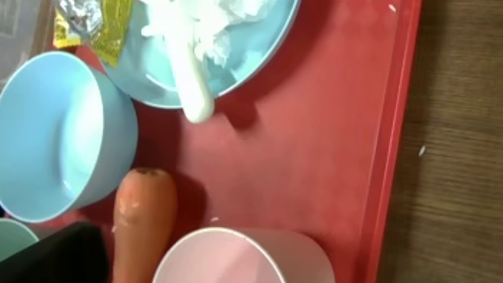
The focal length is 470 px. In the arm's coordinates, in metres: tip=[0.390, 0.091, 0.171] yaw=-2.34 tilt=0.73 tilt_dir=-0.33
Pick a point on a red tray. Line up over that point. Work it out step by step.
Red tray: at (286, 165)
Going straight down, the gripper lands at: (426, 205)
Offset right in the picture ≈ -0.087 m
Offset up in the picture ≈ 0.023 m
Picture right, in the arm's axes = (cos(yaw), sin(yaw)) = (cos(-2.34), sin(-2.34)) = (-0.696, -0.718)
Picture up, in the arm's axes = (-sin(yaw), cos(yaw)) = (0.718, -0.696)
Move = offset right × picture right + offset up × picture up = -0.087 × (-0.696, -0.718) + 0.023 × (0.718, -0.696) = (0.077, 0.046) m
Goal = tip + move = (0.390, 0.091) + (0.077, 0.046) = (0.467, 0.137) m
Distance to move = √(0.077² + 0.046²) = 0.090 m
Lined up before the move (within 0.02 m)? 0.090 ≥ 0.02, so no
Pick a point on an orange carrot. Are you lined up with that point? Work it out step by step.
Orange carrot: at (146, 193)
Going straight down, the gripper lands at: (426, 205)
Offset right in the picture ≈ -0.166 m
Offset up in the picture ≈ 0.005 m
Picture right, in the arm's axes = (cos(yaw), sin(yaw)) = (cos(-2.34), sin(-2.34)) = (-0.696, -0.718)
Picture up, in the arm's axes = (-sin(yaw), cos(yaw)) = (0.718, -0.696)
Move = offset right × picture right + offset up × picture up = -0.166 × (-0.696, -0.718) + 0.005 × (0.718, -0.696) = (0.119, 0.116) m
Goal = tip + move = (0.390, 0.091) + (0.119, 0.116) = (0.509, 0.207) m
Distance to move = √(0.119² + 0.116²) = 0.166 m
Lined up (within 0.02 m)? 0.166 ≥ 0.02, so no
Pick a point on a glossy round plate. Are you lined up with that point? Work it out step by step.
Glossy round plate: at (143, 76)
Going straight down, the gripper lands at: (426, 205)
Offset right in the picture ≈ -0.204 m
Offset up in the picture ≈ 0.090 m
Picture right, in the arm's axes = (cos(yaw), sin(yaw)) = (cos(-2.34), sin(-2.34)) = (-0.696, -0.718)
Picture up, in the arm's axes = (-sin(yaw), cos(yaw)) = (0.718, -0.696)
Move = offset right × picture right + offset up × picture up = -0.204 × (-0.696, -0.718) + 0.090 × (0.718, -0.696) = (0.207, 0.084) m
Goal = tip + move = (0.390, 0.091) + (0.207, 0.084) = (0.597, 0.175) m
Distance to move = √(0.207² + 0.084²) = 0.223 m
Lined up (within 0.02 m)? 0.223 ≥ 0.02, so no
